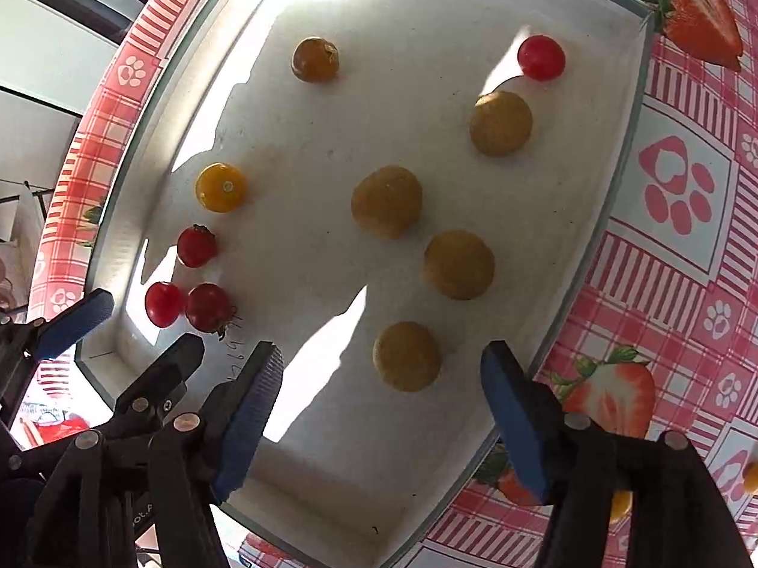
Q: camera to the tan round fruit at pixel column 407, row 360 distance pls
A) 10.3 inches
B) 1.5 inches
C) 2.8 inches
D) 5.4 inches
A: D
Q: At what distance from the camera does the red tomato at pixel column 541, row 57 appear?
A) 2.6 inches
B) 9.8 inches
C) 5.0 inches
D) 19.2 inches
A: C
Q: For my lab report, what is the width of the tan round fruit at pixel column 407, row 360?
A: 1.0 inches
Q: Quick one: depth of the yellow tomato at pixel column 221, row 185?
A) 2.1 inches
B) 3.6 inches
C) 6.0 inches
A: C
